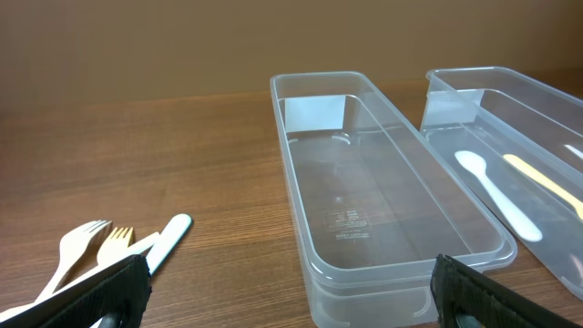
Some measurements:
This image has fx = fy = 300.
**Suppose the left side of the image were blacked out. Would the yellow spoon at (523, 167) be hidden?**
no

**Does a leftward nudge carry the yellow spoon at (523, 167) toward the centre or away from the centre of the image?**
toward the centre

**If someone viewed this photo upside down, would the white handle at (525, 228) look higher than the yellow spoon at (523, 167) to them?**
yes

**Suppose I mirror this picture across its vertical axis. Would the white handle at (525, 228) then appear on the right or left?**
left

